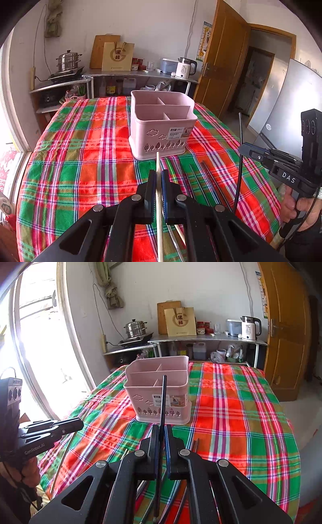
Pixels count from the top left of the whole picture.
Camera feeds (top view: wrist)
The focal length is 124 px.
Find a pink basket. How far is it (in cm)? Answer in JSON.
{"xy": [161, 129], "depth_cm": 25.8}
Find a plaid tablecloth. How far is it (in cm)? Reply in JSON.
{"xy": [91, 161], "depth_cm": 25.5}
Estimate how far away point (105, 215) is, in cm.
6.2
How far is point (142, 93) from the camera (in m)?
0.283
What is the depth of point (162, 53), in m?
1.285
